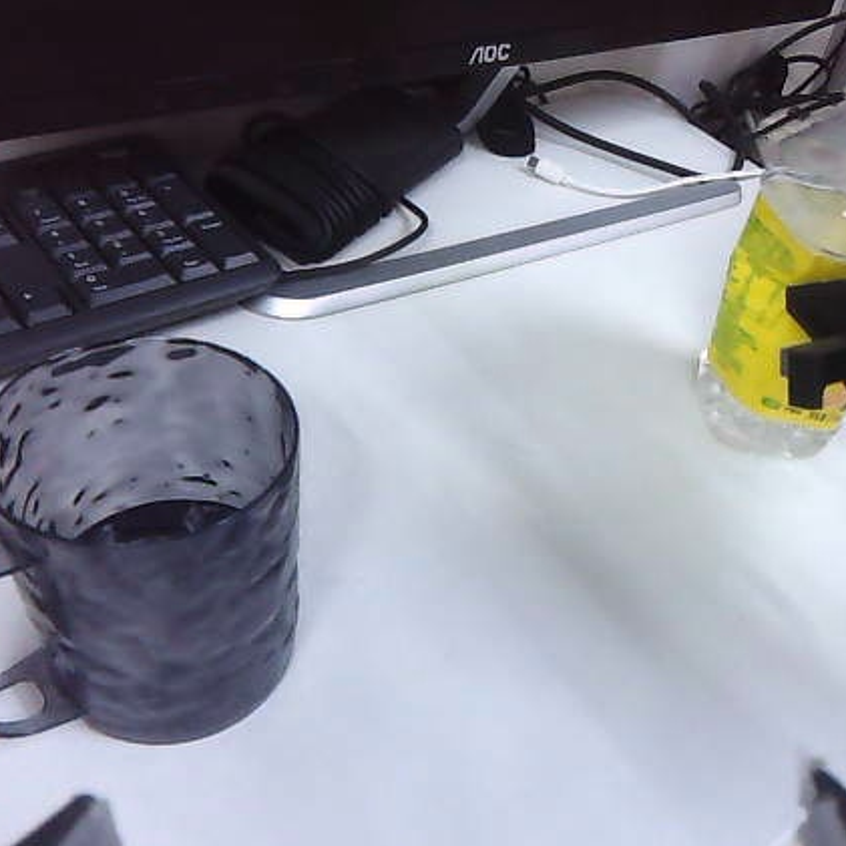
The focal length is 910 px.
Hit the cup sideways toward the farthest side edge of the frame. Which way is that, right or left? right
Assuming identical actual sizes, which would cover fewer pixels: the power adapter or the cup? the power adapter
Compared with the power adapter, does the cup have more room between it and the photo's bottom edge? no
With a gradient filter shading the upper part of the frame, which of the power adapter or the cup receives heavier shading? the power adapter
Is the power adapter inside a full-height crop that spans from the image's left edge to the gripper? yes
